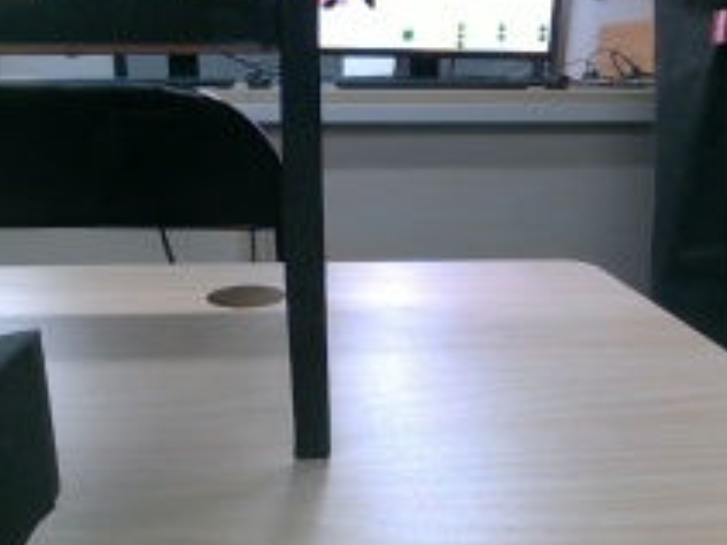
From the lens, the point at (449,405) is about 347 millimeters away.
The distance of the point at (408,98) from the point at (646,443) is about 1289 millimeters.
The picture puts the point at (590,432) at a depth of 320 millimeters.
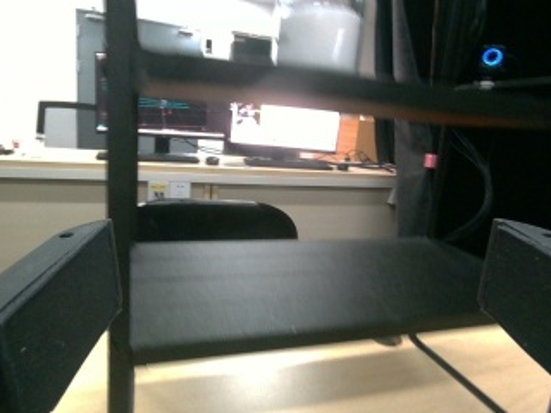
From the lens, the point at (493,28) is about 1494 millimeters away.
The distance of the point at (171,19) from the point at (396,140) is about 2513 millimeters.
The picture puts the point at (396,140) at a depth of 1599 millimeters.
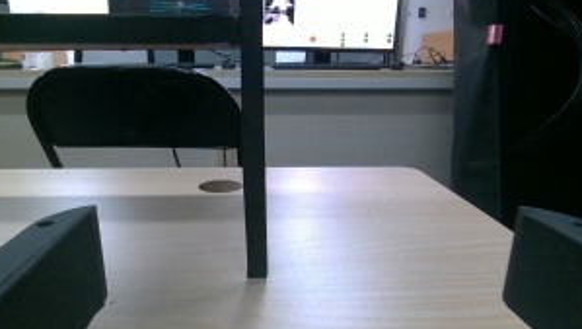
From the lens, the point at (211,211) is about 427 millimeters away.
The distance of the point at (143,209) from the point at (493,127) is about 1137 millimeters.
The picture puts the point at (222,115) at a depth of 834 millimeters.
